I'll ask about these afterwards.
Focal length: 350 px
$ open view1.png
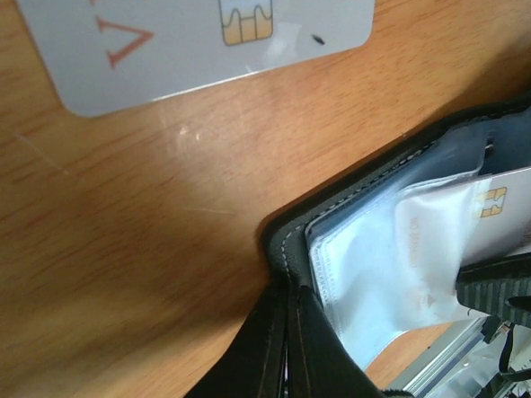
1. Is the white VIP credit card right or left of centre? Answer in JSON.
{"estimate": "left"}
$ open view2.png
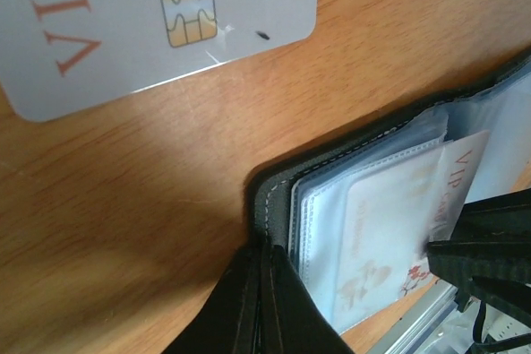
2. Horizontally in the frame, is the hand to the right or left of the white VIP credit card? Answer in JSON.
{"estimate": "right"}
